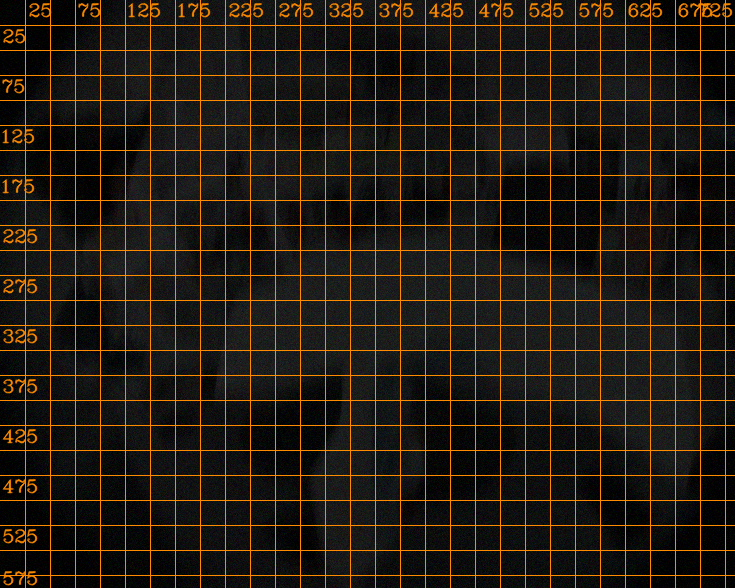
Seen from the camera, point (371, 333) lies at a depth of 23.3 centimetres.
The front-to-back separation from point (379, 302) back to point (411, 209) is 77.5 centimetres.
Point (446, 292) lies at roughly 27.4 centimetres from the camera.
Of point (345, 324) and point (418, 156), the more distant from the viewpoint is point (418, 156).
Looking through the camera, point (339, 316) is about 27.9 centimetres away.
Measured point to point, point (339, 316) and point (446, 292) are 18.0 centimetres apart.
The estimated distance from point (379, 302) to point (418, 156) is 88.7 centimetres.
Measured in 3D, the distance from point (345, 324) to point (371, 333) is 4.9 centimetres.
